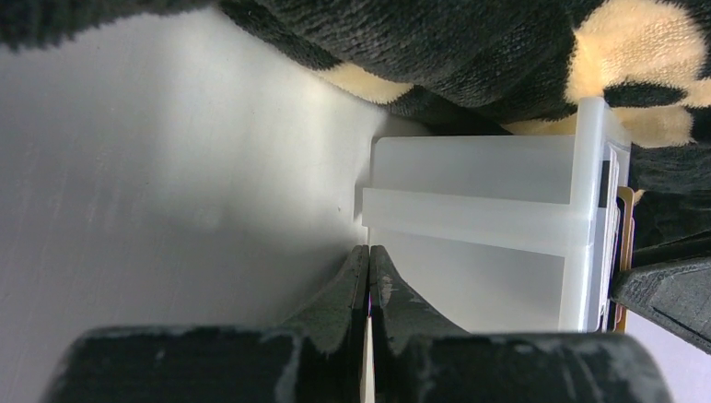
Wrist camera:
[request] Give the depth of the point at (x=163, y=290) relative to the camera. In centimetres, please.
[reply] 9.6 centimetres from the camera.
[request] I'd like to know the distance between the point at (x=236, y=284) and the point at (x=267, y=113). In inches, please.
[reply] Estimated: 1.9 inches.
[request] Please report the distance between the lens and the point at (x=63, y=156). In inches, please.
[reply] Roughly 3.1 inches from the viewpoint.
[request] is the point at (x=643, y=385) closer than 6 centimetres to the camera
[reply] Yes
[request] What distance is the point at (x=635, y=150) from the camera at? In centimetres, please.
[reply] I'd say 21.8 centimetres.
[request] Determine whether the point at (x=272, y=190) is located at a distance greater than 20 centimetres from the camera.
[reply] No
